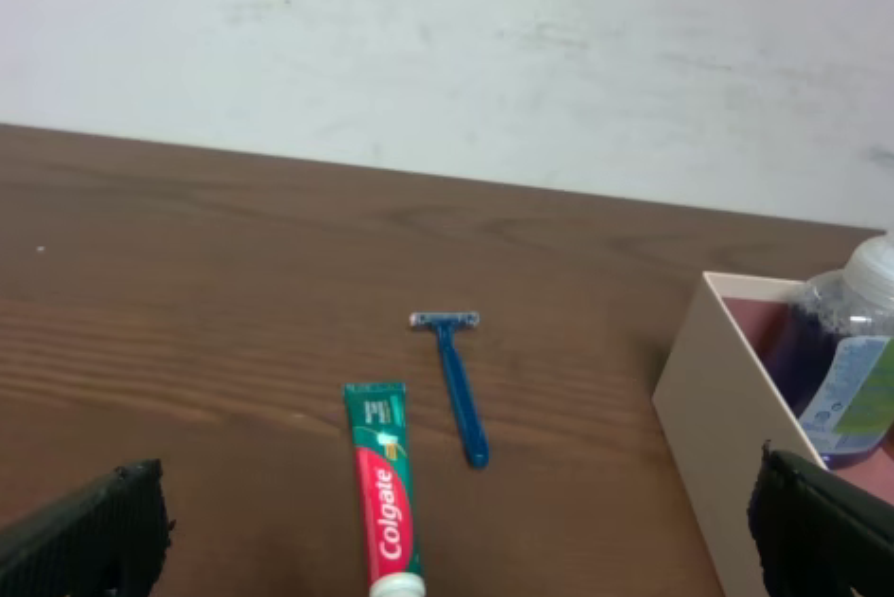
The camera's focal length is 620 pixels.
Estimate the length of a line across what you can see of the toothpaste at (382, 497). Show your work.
Real span ≈ 2.2 cm
Edge pixels: (363, 499), (412, 494)
Span in the image = √((412 − 363)² + (499 − 494)²) = 49 px
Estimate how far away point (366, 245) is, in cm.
48.7
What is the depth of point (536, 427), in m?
0.34
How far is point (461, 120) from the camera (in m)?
0.59
